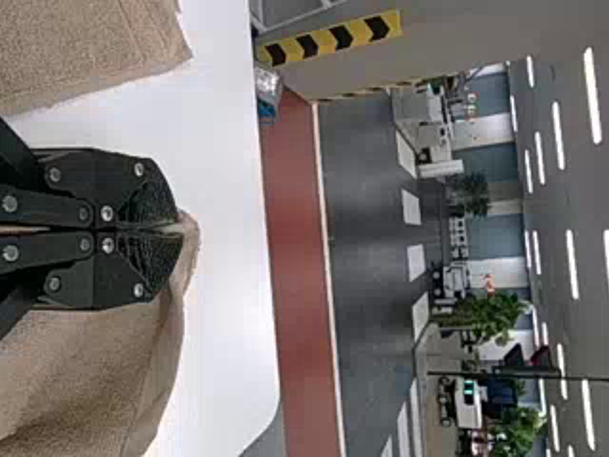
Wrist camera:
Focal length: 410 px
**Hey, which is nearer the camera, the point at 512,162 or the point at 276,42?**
The closer one is the point at 276,42.

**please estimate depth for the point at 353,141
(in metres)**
Approximately 4.11 m.

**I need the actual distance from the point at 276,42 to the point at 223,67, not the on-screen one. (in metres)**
It comes to 1.94 m.

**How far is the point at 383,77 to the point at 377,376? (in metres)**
2.94 m

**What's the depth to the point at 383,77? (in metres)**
I'd say 2.57 m.

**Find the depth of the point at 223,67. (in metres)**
It's about 0.47 m away.

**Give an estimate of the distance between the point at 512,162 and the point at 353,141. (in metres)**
~10.41 m

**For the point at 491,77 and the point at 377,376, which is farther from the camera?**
That would be the point at 491,77.

